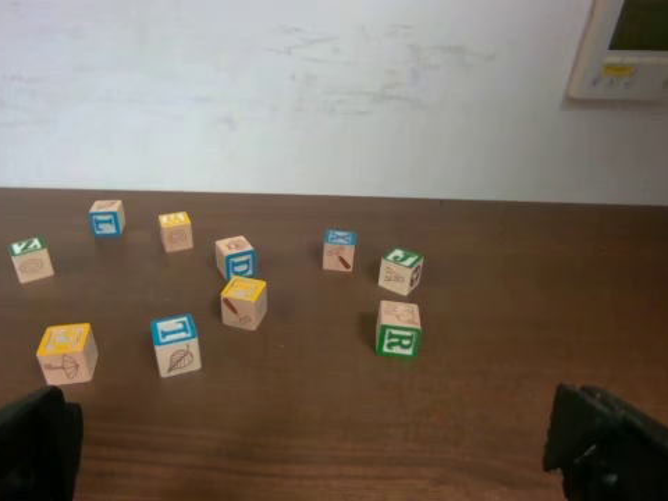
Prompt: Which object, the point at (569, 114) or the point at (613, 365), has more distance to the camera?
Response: The point at (569, 114)

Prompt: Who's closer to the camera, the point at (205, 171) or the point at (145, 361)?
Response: The point at (145, 361)

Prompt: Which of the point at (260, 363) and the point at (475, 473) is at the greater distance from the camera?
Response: The point at (260, 363)

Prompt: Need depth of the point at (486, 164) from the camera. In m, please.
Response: 0.610 m

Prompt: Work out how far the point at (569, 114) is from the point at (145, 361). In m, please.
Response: 0.560 m

